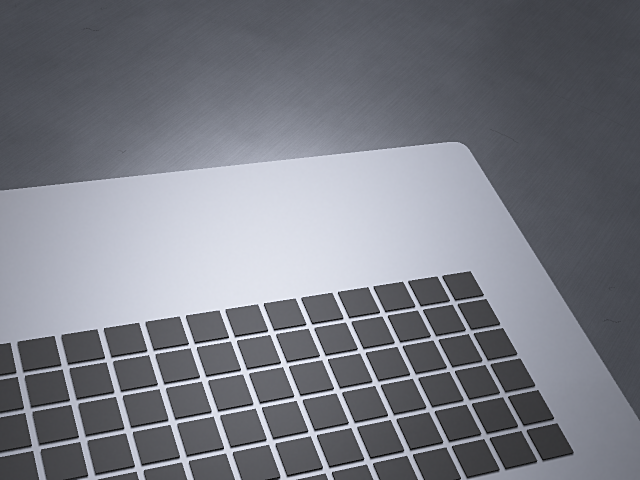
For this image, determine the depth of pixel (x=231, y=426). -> approx. 477 millimetres
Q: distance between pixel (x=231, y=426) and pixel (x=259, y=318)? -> approx. 63 millimetres
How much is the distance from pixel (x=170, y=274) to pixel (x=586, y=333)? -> approx. 213 millimetres
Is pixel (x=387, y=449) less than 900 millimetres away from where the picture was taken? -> yes
